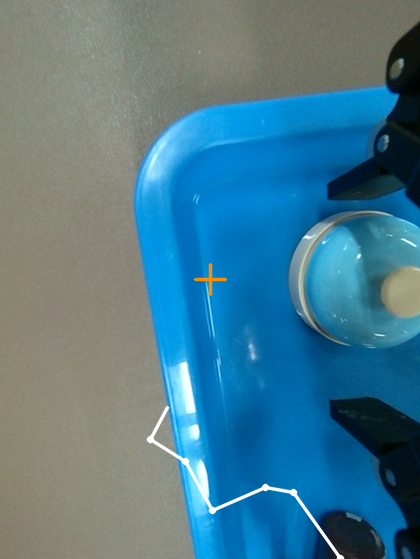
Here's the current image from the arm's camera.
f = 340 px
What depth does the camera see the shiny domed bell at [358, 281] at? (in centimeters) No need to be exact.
13

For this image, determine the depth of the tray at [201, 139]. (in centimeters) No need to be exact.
13

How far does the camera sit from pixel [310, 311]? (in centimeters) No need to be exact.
15

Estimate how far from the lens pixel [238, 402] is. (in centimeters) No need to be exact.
17

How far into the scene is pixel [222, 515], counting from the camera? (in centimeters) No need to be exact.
15

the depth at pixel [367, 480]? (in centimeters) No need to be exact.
19

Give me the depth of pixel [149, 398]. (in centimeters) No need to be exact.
17

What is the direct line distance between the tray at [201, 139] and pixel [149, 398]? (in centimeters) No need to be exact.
12

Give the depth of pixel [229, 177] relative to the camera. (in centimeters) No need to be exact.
15

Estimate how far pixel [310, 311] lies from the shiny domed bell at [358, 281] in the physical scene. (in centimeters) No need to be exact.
3

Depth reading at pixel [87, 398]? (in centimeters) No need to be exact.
17

